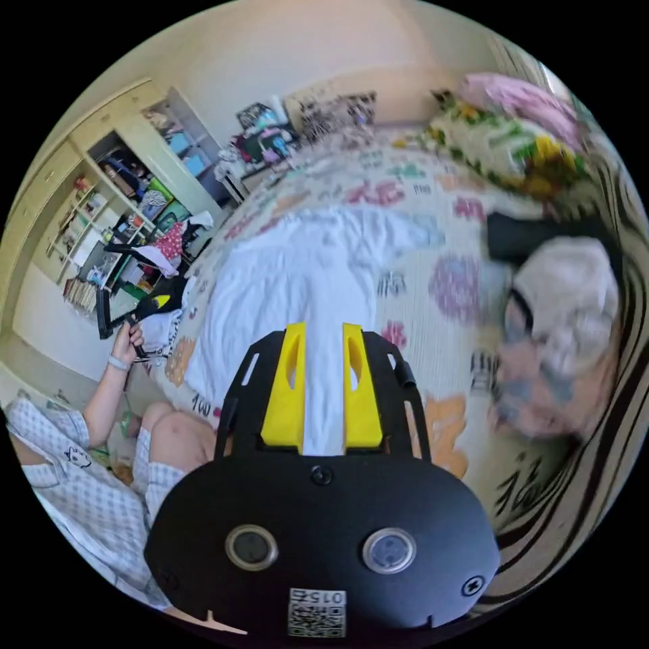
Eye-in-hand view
The surface at (410, 237) — depth? Tell me briefly.

The depth at the surface at (410, 237) is 39.7 cm.

The surface at (471, 186) — depth? Tell me briefly.

The depth at the surface at (471, 186) is 42.0 cm.

The surface at (485, 248) — depth? Tell me briefly.

The depth at the surface at (485, 248) is 31.7 cm.

The surface at (407, 307) — depth? Tell me briefly.

The depth at the surface at (407, 307) is 33.0 cm.

The surface at (182, 200) — depth? Tell me briefly.

The depth at the surface at (182, 200) is 164.2 cm.

The surface at (267, 170) — depth? Tell me briefly.

The depth at the surface at (267, 170) is 132.8 cm.

The surface at (382, 387) is how far from the camera? Answer in a sentence.

Along the camera's viewing axis, the surface at (382, 387) is 7.7 cm out.

